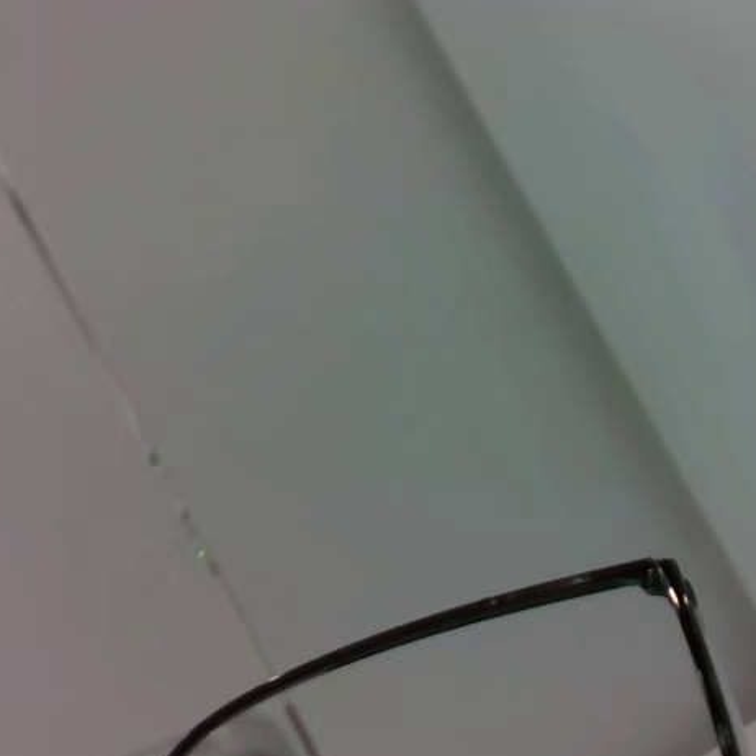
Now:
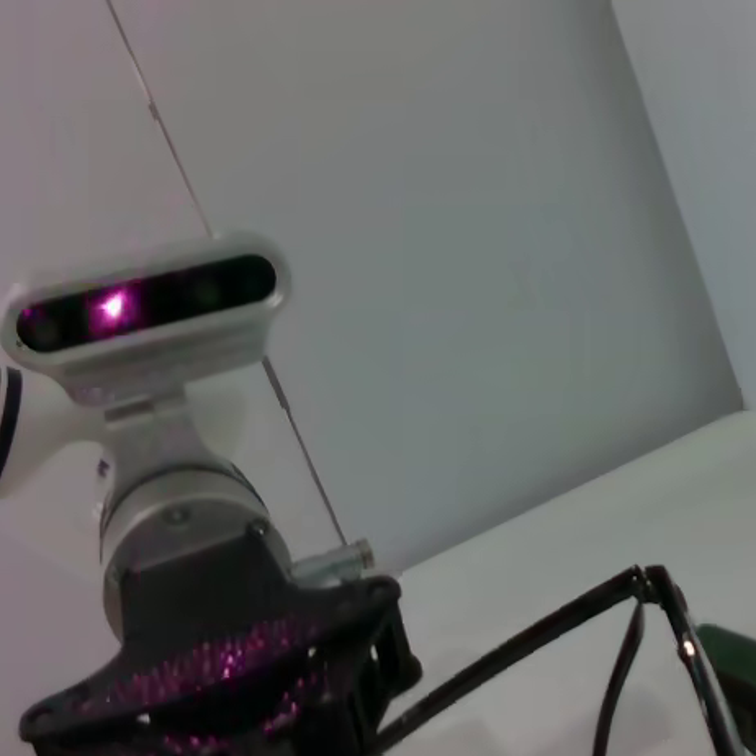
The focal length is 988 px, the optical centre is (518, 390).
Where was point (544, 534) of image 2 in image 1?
out of view
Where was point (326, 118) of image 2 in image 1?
[342, 471]
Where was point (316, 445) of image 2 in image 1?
out of view
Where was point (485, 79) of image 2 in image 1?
[493, 409]
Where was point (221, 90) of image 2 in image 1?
[239, 462]
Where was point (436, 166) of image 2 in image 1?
[454, 498]
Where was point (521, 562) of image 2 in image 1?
out of view
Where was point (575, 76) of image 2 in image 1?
[579, 392]
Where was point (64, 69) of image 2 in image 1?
[86, 466]
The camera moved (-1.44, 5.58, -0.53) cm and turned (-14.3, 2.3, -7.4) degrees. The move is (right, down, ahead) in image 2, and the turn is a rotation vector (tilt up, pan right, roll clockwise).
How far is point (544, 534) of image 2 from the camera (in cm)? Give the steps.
Match in image 1: out of view, so can't triangulate
Depth by eye ≈ 76.2 cm
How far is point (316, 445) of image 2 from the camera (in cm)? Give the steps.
Match in image 1: out of view, so can't triangulate
Depth by eye ≈ 73.7 cm
